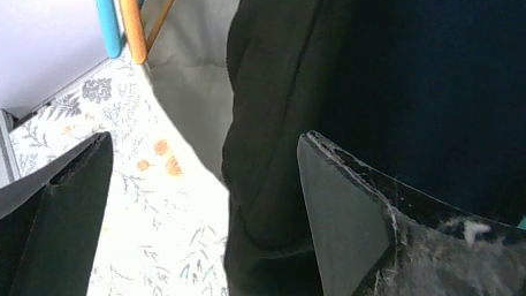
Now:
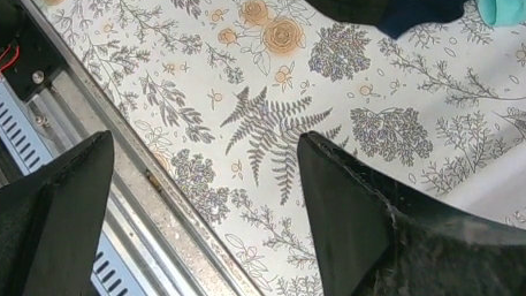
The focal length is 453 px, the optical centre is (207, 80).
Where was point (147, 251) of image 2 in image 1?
out of view
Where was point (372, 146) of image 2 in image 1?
out of view
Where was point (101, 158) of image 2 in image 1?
on the gripper
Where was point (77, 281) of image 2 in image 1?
on the gripper
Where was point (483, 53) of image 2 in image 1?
out of view
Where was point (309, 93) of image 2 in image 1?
out of view
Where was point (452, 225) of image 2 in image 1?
on the gripper
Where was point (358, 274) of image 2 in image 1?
on the gripper
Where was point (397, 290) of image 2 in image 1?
on the gripper
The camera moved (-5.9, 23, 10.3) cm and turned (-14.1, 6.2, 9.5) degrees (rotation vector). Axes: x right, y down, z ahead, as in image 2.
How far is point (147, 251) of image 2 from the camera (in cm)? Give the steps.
Same point in image 1: out of view, so can't triangulate
Estimated depth ≈ 45.0 cm
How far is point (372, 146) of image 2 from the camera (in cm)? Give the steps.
Same point in image 1: out of view, so can't triangulate
Estimated depth ≈ 41.2 cm
